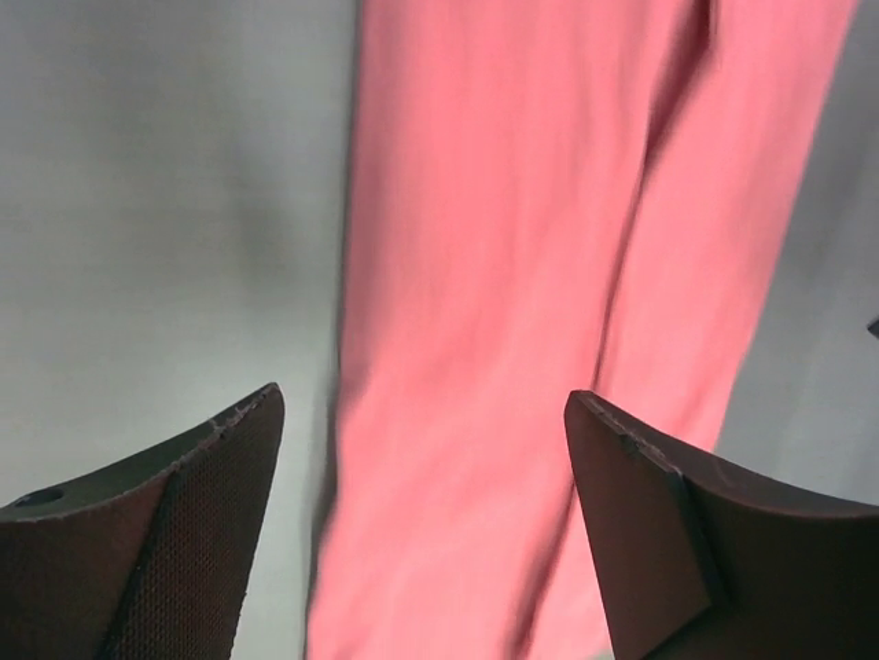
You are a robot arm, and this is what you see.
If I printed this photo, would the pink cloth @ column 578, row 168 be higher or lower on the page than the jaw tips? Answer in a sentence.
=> The pink cloth @ column 578, row 168 is higher in the photo.
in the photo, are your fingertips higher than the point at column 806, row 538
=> Yes.
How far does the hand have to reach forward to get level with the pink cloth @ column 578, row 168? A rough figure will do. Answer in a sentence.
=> The fingertips would draw even with the pink cloth @ column 578, row 168 after a forward move of 12 centimetres.
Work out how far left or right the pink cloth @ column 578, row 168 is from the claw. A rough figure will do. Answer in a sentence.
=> Laterally, the pink cloth @ column 578, row 168 lies away from the gripper tips by 6 centimetres to the right.
